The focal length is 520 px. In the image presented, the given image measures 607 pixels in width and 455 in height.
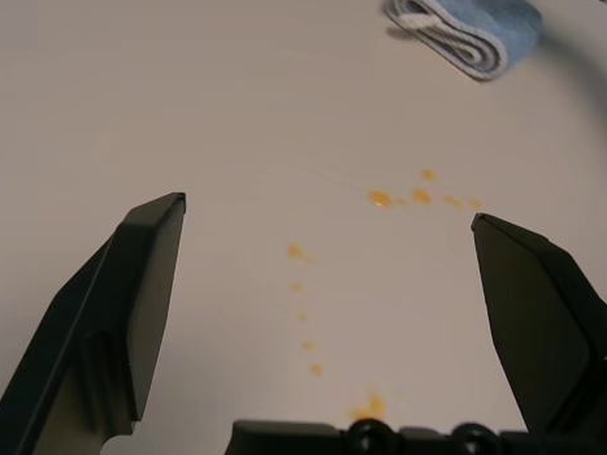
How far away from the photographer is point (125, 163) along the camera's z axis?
12.32 inches

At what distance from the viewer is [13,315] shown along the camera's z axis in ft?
0.81

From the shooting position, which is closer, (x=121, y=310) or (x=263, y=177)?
(x=121, y=310)

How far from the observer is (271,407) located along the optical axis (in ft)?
0.86

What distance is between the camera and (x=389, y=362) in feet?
0.95

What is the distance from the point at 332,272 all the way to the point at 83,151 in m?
0.17

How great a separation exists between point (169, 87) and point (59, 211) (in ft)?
0.40

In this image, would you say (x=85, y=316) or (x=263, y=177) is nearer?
(x=85, y=316)

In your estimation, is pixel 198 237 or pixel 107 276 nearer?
pixel 107 276

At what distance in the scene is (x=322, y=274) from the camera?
310 mm

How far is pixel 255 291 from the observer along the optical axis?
0.962 ft

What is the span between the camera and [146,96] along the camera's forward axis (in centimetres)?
34.6

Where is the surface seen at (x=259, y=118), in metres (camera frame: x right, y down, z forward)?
(-0.032, -0.078, 0.362)

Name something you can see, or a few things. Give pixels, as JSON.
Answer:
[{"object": "rag", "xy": [464, 9]}, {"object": "droplets", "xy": [377, 196]}]

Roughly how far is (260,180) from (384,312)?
0.11 metres

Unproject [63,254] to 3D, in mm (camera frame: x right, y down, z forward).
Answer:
(-128, 14, 271)

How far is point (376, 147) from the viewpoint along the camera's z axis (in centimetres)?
38.0

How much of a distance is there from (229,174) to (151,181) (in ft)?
0.16
